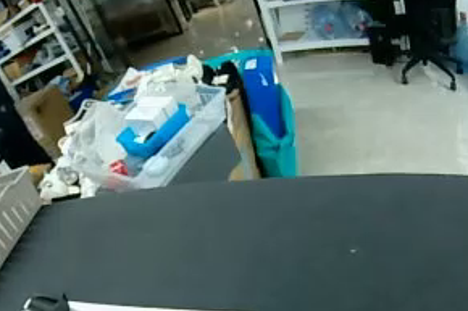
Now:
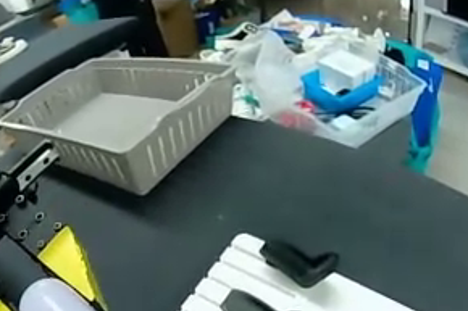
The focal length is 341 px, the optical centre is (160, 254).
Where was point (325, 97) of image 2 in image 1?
[136, 147]
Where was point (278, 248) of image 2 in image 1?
[34, 301]
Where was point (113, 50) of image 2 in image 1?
out of view
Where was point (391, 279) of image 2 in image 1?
[132, 289]
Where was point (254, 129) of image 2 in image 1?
[59, 209]
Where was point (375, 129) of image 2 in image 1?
[185, 155]
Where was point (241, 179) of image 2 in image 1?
[38, 257]
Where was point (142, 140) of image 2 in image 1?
out of view
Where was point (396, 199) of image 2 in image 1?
[147, 220]
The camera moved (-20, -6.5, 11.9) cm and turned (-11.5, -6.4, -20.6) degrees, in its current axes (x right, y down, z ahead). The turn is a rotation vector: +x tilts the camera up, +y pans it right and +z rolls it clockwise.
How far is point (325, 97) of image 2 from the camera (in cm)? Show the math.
Same point in image 1: (136, 147)
Lens distortion: too large to triangulate
Depth by eye ≈ 59.8 cm
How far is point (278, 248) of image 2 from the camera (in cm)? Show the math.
Same point in image 1: (34, 301)
Lens distortion: too large to triangulate
Depth by eye ≈ 27.3 cm
